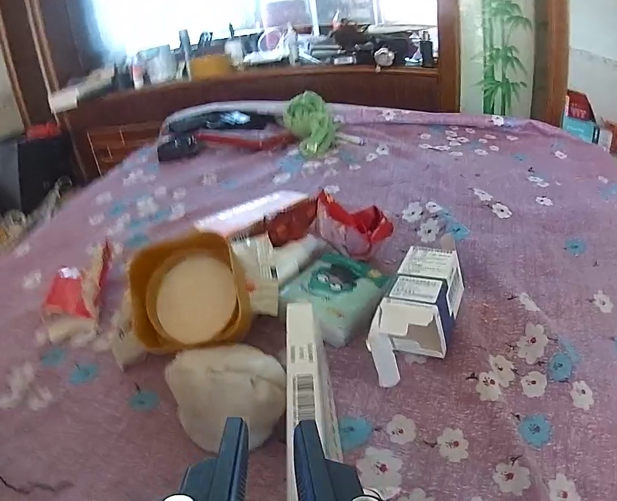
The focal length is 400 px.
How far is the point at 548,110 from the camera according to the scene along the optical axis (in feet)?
2.485

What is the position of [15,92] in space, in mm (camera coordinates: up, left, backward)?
(701, 1110, -1173)

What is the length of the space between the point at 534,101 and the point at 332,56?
1.681ft

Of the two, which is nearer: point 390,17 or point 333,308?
point 333,308

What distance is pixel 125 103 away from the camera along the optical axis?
1029mm

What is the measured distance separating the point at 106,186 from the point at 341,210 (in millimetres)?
408

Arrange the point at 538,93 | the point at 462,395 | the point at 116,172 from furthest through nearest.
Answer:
the point at 538,93 > the point at 116,172 > the point at 462,395

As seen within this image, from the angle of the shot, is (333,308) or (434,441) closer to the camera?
(434,441)

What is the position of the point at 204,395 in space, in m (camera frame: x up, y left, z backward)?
(-0.067, 0.048, -0.171)

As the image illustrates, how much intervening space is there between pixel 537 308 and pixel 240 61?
3.005ft

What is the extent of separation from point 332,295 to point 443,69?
0.743 metres

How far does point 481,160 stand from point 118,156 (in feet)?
3.548

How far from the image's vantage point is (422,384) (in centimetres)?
21.8

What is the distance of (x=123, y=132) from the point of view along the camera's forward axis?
110.1 cm

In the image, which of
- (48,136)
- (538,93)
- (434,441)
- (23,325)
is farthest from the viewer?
(48,136)

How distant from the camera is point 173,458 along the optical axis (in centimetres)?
18.3

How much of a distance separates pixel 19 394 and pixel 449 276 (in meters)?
0.317

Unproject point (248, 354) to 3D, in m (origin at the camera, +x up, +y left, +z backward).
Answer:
(-0.051, 0.029, -0.188)

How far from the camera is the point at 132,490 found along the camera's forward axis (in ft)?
0.541

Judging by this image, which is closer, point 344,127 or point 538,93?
point 344,127

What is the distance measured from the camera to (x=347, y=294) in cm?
26.7

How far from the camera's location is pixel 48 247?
404 millimetres

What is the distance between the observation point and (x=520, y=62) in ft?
2.707
